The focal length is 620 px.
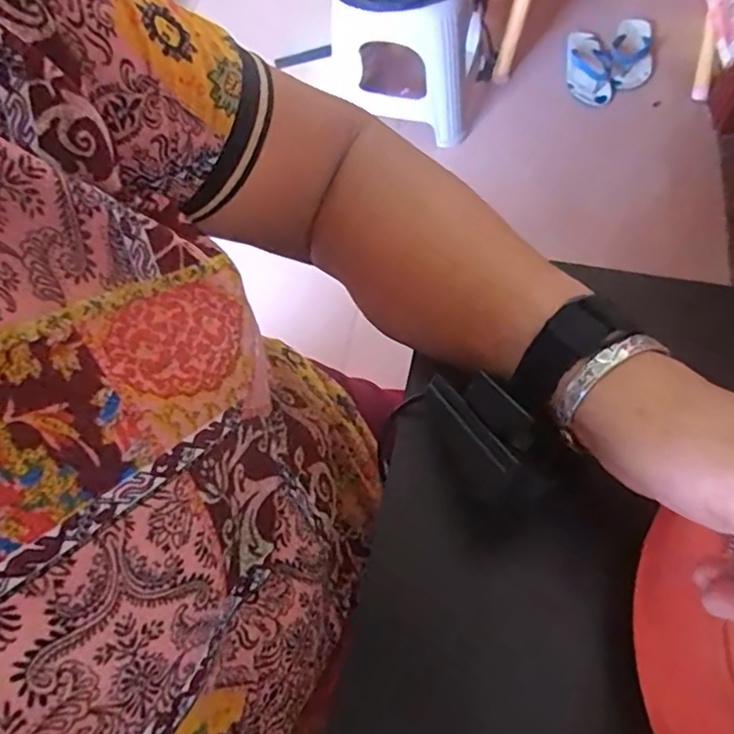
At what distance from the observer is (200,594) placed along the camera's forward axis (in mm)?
238

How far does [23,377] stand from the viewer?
0.206 m

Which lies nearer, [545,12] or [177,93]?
[177,93]

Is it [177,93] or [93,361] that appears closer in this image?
[93,361]

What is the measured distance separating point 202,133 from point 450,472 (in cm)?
20.9

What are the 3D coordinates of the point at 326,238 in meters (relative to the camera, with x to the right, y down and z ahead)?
(-0.021, -0.070, 0.335)

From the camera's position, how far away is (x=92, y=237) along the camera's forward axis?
0.745 ft

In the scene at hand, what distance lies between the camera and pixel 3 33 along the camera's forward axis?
198mm

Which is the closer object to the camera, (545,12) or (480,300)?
(480,300)

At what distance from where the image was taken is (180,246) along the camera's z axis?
0.826ft

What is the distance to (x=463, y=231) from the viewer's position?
0.957 ft

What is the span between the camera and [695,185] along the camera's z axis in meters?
1.343

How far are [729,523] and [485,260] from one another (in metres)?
0.145

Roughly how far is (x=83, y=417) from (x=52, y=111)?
0.348ft

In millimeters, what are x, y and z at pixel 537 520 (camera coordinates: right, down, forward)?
(87, 78, 317)

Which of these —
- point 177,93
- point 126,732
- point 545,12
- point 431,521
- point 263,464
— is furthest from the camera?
point 545,12

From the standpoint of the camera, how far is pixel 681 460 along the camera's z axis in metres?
0.194

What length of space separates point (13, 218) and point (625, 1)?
1.868 metres

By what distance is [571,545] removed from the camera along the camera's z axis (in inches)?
12.08

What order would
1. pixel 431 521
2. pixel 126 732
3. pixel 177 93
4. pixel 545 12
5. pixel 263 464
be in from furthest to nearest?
pixel 545 12 > pixel 431 521 > pixel 263 464 > pixel 177 93 > pixel 126 732

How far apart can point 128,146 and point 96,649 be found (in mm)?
187

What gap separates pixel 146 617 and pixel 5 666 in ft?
0.145

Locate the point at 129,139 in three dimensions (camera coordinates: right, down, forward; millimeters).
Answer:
(-97, -94, 256)
